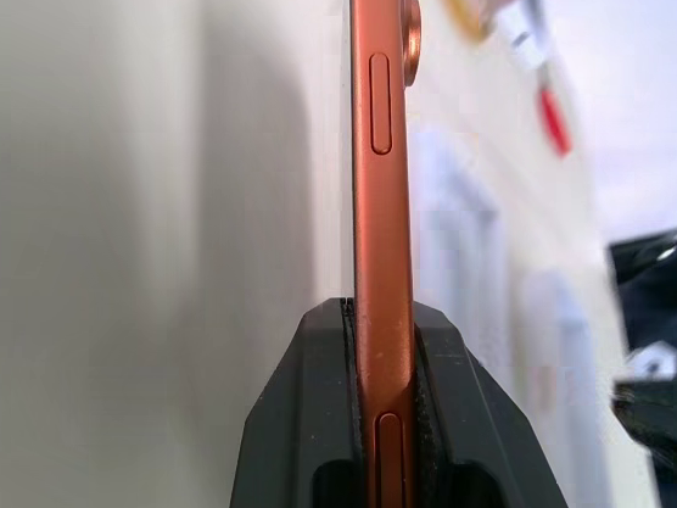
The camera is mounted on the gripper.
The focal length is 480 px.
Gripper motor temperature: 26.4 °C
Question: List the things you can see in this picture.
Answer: A copper-coloured phone seen edge-on, dark gripper jaws, pale translucent shapes, a blurry red item and some dark items at the right.

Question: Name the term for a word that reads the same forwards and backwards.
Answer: A palindrome

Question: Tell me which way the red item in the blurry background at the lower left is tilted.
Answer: It's at the upper right, not lower left.

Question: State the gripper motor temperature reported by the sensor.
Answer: The gripper motor temperature is 26.4 °C.

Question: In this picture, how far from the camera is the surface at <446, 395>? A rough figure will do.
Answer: about 65 mm

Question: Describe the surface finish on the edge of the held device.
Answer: Smooth, metallic and satin-like

